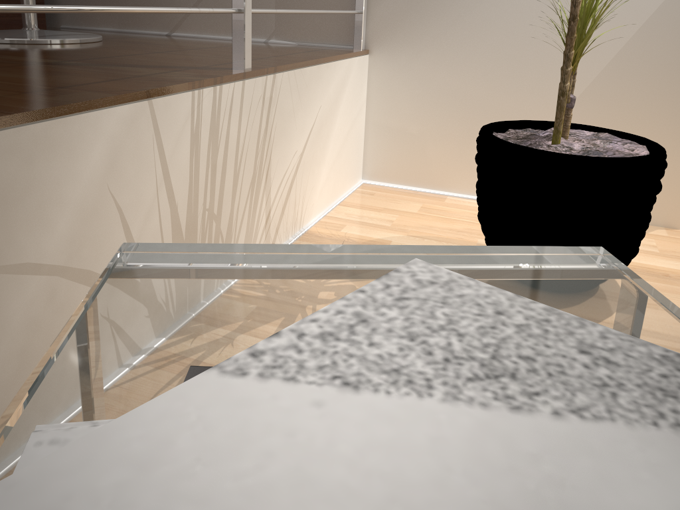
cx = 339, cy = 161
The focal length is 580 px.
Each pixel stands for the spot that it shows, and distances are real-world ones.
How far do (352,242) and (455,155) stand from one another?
1.81 ft

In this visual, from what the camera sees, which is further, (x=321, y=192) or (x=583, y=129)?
(x=321, y=192)

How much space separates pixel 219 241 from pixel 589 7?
910 millimetres

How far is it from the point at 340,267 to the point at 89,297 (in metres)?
0.17

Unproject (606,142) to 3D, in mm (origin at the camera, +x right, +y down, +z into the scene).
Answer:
(571, -42, 1245)

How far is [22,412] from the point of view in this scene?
0.27 metres

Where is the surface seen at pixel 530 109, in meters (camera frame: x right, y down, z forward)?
(0.58, -0.16, 1.76)

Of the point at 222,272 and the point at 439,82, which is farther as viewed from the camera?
the point at 439,82

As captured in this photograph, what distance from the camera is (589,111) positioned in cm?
170

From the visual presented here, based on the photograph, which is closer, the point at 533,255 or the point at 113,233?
the point at 533,255

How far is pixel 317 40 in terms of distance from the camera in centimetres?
195

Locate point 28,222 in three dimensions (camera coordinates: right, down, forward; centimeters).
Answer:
(-38, 7, 71)

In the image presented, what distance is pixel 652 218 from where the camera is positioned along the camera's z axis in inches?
67.3

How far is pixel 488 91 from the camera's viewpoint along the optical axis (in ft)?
5.87

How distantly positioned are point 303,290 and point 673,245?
1.50 metres

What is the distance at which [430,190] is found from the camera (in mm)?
1925

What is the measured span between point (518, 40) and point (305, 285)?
150 cm

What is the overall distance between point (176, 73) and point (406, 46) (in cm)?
94

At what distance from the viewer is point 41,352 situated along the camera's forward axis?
2.47ft

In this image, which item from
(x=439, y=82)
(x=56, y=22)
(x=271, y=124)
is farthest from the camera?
(x=56, y=22)

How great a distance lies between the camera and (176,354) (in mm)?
319

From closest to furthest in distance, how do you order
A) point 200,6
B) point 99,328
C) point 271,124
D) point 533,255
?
point 99,328 < point 533,255 < point 271,124 < point 200,6

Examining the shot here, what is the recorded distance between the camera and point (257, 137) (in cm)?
124
